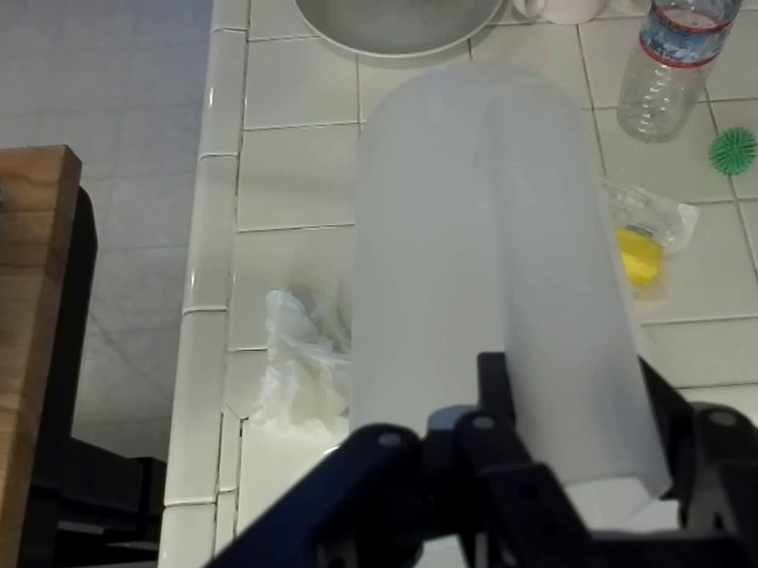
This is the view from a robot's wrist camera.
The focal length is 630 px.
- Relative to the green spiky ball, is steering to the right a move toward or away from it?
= toward
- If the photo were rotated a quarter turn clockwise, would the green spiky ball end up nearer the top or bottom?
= bottom
